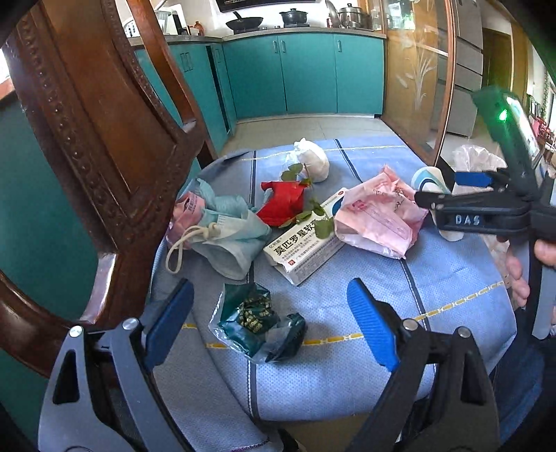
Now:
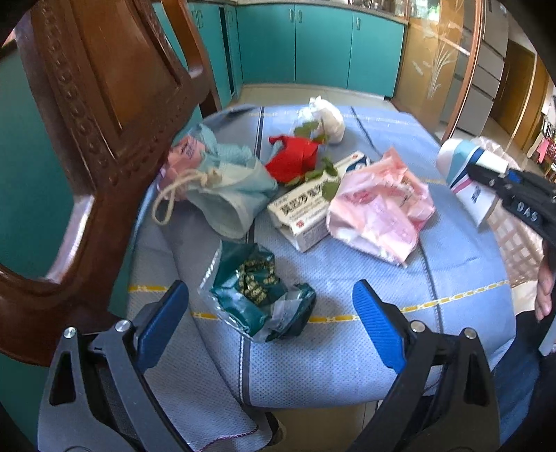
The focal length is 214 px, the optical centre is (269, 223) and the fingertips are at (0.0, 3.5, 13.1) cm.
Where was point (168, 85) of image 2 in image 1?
[166, 146]
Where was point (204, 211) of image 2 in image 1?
[208, 257]
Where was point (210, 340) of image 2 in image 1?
[221, 365]
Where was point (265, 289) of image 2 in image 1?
[261, 321]
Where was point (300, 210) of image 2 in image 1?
[292, 250]
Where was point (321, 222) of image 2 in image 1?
[311, 258]
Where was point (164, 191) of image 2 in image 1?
[173, 246]
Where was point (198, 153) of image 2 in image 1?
[198, 209]
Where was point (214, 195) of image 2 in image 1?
[216, 246]
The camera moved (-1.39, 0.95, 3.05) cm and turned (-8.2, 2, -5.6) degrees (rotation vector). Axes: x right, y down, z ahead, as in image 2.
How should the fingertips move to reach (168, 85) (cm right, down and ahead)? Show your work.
Match in image 1: (166, 146)
Lens distortion: too large to triangulate
Estimated depth ~ 17.8 cm
Right of the camera ~ -11.1 cm
Down from the camera ~ -15.0 cm
Offset = (right, down, depth) - fingertips = (-11.1, -15.0, 17.8) - (0.0, 3.5, 13.1) = (-11.1, -18.5, 4.7) cm
Between the fingers? no
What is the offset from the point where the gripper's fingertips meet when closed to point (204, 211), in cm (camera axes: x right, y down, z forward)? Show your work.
Match in image 1: (208, 257)
Lens distortion: too large to triangulate
Estimated depth ~ 17.5 cm
Right of the camera ~ -5.5 cm
Down from the camera ~ -1.0 cm
Offset = (right, down, depth) - fingertips = (-5.5, -1.0, 17.5) - (0.0, 3.5, 13.1) = (-5.5, -4.5, 4.4) cm
Between the fingers? no
